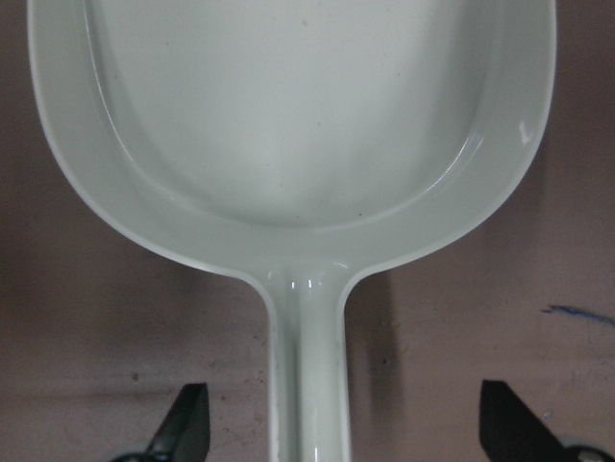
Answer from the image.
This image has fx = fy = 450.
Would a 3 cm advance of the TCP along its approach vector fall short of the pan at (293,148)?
Yes
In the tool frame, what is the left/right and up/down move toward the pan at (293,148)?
2.0 cm left, 9.2 cm up
